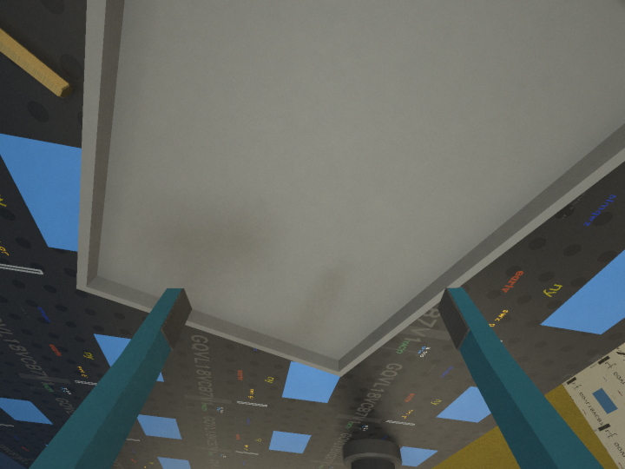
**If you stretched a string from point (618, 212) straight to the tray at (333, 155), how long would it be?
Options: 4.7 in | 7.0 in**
7.0 in

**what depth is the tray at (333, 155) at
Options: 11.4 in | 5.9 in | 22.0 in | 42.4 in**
5.9 in

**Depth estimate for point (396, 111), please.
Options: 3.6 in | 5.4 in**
5.4 in

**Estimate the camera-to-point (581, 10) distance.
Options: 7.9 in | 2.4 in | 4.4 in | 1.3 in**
4.4 in

